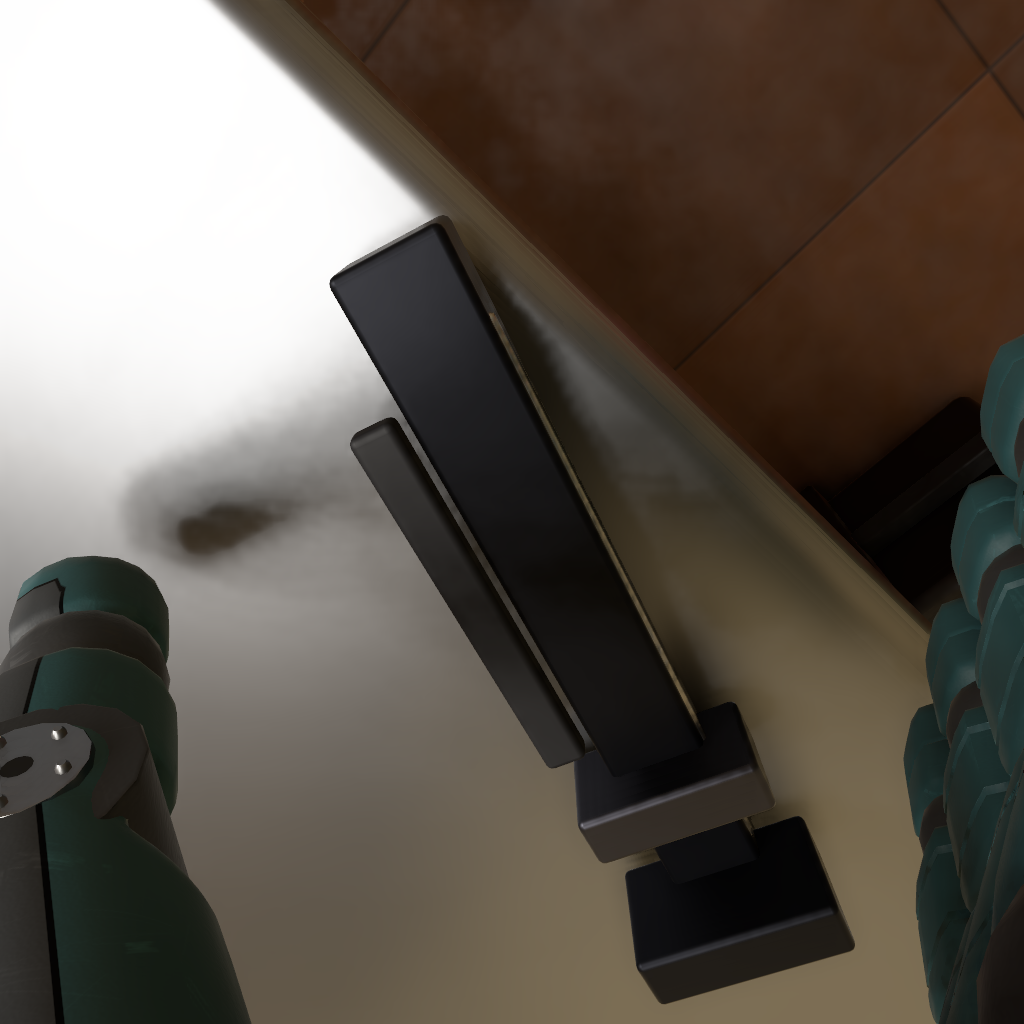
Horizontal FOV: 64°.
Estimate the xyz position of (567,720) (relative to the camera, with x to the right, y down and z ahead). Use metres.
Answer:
(0.014, 0.052, 0.202)

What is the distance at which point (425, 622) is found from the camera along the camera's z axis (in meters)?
0.21

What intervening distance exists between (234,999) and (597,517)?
0.416ft

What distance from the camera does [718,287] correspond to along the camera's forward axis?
2.876 ft

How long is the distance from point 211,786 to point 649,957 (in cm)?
13.3

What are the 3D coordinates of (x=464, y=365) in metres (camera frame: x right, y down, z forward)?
(-0.010, -0.030, 0.166)

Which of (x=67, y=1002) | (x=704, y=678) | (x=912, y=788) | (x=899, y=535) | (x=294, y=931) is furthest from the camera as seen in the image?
(x=899, y=535)

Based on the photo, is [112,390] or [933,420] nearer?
[112,390]

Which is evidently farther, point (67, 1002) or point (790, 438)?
point (790, 438)

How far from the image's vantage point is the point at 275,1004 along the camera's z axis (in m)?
0.28

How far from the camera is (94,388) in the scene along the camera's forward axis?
0.19 metres

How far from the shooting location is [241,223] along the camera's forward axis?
0.17m

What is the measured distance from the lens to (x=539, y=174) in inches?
32.74

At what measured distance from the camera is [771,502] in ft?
0.66

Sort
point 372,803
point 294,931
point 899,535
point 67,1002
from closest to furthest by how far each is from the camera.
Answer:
point 67,1002, point 372,803, point 294,931, point 899,535

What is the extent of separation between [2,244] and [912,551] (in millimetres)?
817

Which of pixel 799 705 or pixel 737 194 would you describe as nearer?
pixel 799 705

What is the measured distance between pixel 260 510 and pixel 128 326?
0.05 metres

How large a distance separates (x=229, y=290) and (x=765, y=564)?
5.61 inches

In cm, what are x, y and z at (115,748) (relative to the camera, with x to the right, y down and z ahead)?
(-5.5, 3.3, 11.3)

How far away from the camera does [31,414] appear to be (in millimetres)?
191

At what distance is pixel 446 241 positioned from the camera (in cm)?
15.6

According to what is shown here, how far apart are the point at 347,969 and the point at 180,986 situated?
219 millimetres
